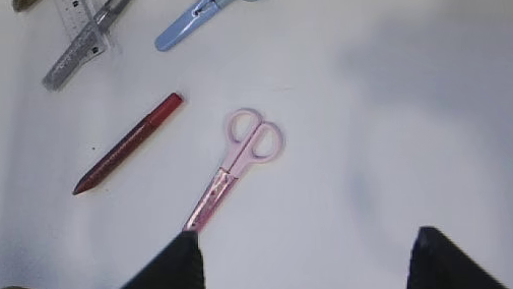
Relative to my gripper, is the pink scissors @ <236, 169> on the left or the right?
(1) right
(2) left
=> 2
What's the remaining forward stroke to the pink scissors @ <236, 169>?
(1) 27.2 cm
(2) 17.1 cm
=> 1
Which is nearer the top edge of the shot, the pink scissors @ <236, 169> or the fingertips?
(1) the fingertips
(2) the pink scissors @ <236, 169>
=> 2
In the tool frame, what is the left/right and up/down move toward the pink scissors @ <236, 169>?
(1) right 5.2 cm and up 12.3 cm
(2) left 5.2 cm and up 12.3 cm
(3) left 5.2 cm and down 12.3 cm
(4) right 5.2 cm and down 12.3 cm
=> 3
